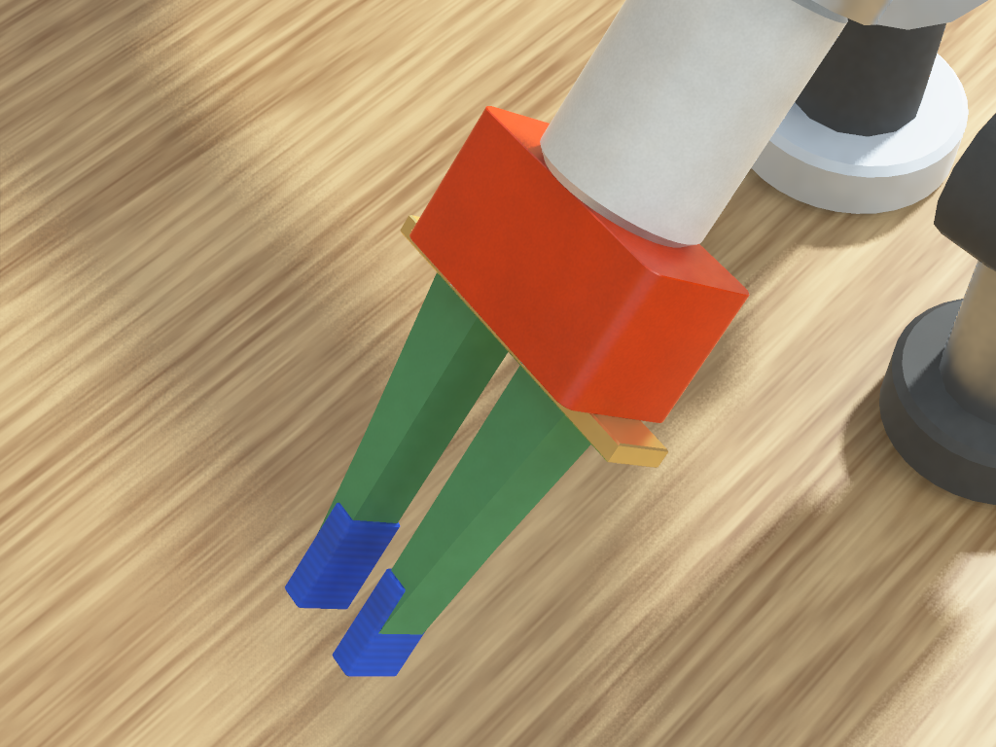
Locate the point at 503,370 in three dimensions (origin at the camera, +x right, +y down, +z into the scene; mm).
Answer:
(3, -2, 958)

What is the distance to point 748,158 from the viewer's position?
19.23 inches

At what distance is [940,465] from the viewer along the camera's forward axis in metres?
0.918

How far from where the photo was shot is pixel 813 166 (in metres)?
1.015

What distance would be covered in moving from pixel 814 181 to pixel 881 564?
0.721 feet

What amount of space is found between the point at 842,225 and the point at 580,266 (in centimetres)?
57.1

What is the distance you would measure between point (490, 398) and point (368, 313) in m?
0.078

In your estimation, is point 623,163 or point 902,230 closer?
point 623,163

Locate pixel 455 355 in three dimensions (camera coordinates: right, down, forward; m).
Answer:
(-0.011, -0.005, 0.529)

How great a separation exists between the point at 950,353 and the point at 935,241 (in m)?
0.131

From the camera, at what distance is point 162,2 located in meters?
1.104

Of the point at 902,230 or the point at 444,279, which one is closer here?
the point at 444,279

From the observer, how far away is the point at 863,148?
3.345 ft

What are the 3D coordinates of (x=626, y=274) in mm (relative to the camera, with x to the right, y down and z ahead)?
(31, -24, 476)

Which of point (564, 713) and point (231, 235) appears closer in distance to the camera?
point (564, 713)

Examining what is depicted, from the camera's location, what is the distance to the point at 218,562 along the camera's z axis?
2.887 feet

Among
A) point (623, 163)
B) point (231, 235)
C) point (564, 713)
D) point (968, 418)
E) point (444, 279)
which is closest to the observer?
point (623, 163)

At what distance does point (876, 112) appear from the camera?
1.012m

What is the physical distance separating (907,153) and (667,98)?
0.573 m

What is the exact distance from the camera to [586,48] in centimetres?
110.4

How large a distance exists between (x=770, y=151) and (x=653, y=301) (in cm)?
56.8

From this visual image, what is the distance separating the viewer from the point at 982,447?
90.4 centimetres

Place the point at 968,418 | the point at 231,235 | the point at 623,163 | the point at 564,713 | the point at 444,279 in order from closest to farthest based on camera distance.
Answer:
1. the point at 623,163
2. the point at 444,279
3. the point at 564,713
4. the point at 968,418
5. the point at 231,235
